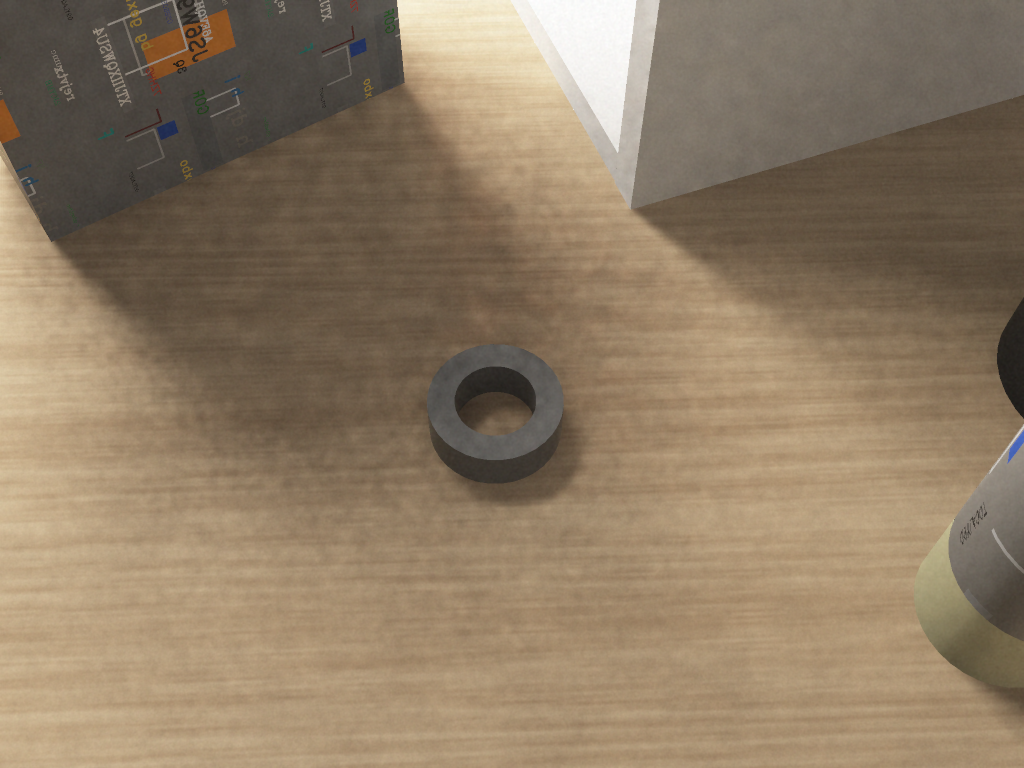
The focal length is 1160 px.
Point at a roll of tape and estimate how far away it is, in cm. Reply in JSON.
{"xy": [487, 378], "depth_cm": 46.7}
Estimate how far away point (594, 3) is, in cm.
58.1
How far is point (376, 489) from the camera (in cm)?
45.1
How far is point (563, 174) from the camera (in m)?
0.54
